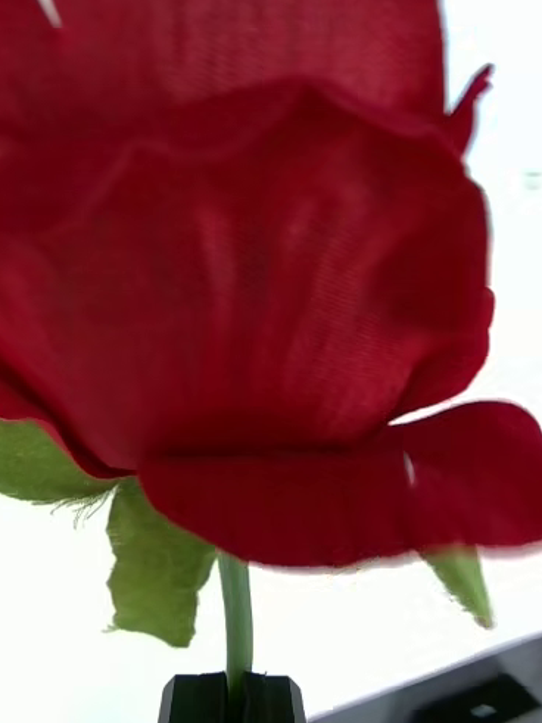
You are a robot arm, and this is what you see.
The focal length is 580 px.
<question>What is the range offset of the spot at (336, 695) behind the spot at (56, 538) in cm?</question>
<answer>19.1 centimeters</answer>
<question>Please give distance of the spot at (500, 168) from the spot at (336, 695). Measure in cm.</question>
<answer>43.1 centimeters</answer>
<question>Does the camera see the spot at (492, 130) from a shorter distance than the spot at (432, 654)? Yes or no?</question>
<answer>yes</answer>
<question>What's the range from the camera to the spot at (500, 168) in cm?</question>
<answer>33.5 centimeters</answer>
<question>Given the spot at (363, 704) and the spot at (105, 639), return the one farther from the camera.</question>
<answer>the spot at (363, 704)</answer>
